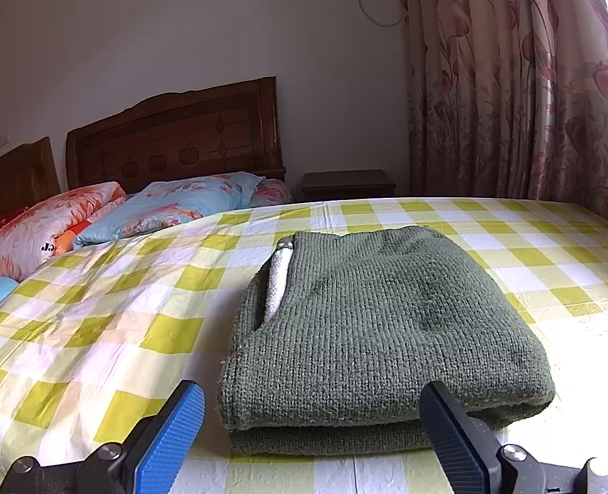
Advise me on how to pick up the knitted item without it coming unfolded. Grip all its folded layers together and lift slowly, keeping it level and supported from below.
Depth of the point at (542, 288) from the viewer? ~31.1 centimetres.
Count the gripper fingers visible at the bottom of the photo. Two gripper fingers.
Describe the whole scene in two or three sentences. A folded green knitted item lies on a bed with a yellow-and-white checked cover, with a gripper's two fingers in the foreground. Behind it are colourful pillows, dark wooden headboards and a low wooden piece of furniture. Patterned curtains hang on the right against a plain wall.
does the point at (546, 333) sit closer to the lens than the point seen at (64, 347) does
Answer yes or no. Yes.
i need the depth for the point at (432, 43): ~118.5 centimetres.
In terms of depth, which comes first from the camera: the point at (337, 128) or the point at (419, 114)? The point at (419, 114).
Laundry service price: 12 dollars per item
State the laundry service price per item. The laundry service costs 12 dollars per item.
